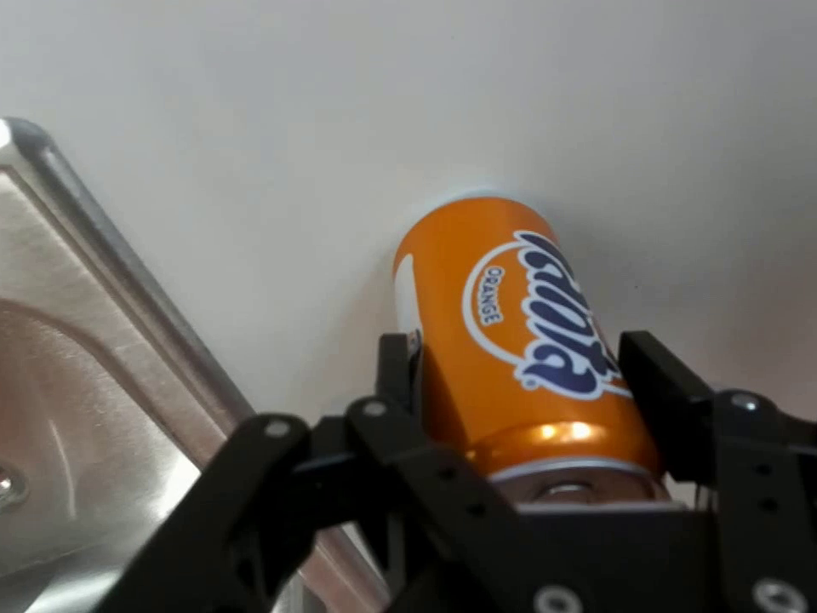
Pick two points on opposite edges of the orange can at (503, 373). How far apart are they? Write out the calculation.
Real size ≈ 4.8 cm
Edges: (423, 411), (598, 330)
Size in the image = √((598 − 423)² + (411 − 330)²) = 193 px
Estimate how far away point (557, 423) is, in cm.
12.7
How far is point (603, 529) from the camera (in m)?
0.091
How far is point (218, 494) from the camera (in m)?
0.099
